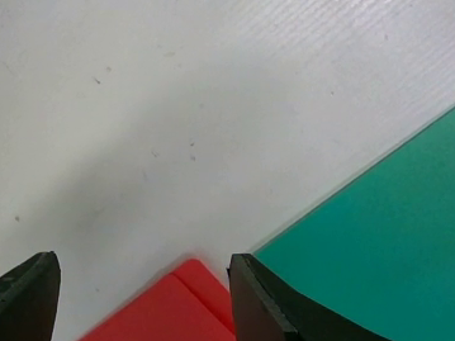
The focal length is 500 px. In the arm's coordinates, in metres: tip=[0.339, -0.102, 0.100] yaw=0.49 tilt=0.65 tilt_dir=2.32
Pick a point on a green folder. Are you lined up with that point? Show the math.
Green folder: pixel (435, 252)
Spot straight below the gripper: (190, 191)
Gap right in the picture ≈ 0.114 m
Gap up in the picture ≈ -0.024 m
Picture right, in the arm's axes = (cos(yaw), sin(yaw)) = (cos(0.49), sin(0.49)) = (0.882, 0.471)
Picture up, in the arm's axes = (-sin(yaw), cos(yaw)) = (-0.471, 0.882)
Move = gap right * picture right + gap up * picture up = 0.114 * (0.882, 0.471) + (-0.024) * (-0.471, 0.882) = (0.112, 0.033) m
Target = tip + move = (0.339, -0.102) + (0.112, 0.033) = (0.451, -0.069) m
Length of the move = sqrt(0.112^2 + 0.033^2) = 0.117 m
Lined up (within 0.02 m)? 0.117 >= 0.02, so no
